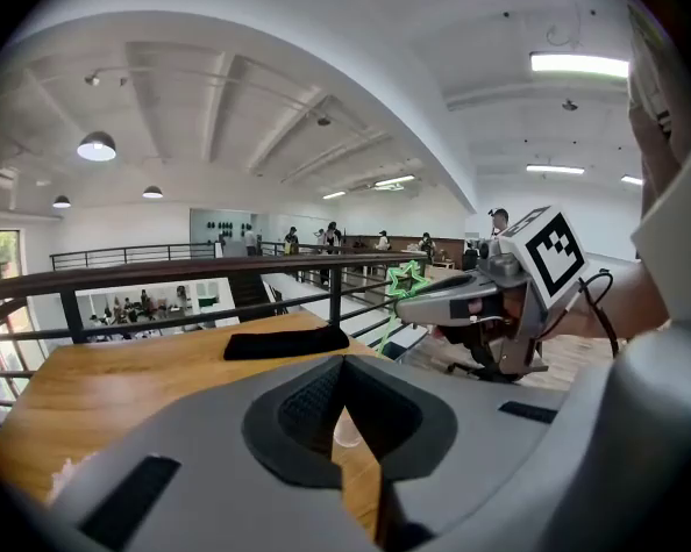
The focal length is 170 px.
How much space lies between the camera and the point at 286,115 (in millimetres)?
2664

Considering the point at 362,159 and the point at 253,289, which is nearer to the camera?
the point at 362,159

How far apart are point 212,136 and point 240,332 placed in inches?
191.68

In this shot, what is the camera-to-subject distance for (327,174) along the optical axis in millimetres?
5106

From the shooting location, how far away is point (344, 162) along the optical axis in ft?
14.11

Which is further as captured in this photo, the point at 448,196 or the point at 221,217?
the point at 221,217

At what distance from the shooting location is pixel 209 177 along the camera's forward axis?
4.22 metres

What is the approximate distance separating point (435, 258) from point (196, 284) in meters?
7.51

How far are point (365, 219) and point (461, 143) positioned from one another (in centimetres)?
382.0

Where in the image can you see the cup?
(347, 430)

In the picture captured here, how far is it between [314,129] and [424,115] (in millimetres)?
2756

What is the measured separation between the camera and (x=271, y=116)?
2657 mm

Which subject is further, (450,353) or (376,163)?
(376,163)

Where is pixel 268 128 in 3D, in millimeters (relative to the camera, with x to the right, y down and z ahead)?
(-1751, -3328, 3039)

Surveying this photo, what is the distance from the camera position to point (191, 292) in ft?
14.74

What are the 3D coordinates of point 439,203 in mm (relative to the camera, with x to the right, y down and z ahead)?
(2873, -2199, 4764)

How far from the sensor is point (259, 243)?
215.10 inches

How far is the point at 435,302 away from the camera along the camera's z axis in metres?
0.16
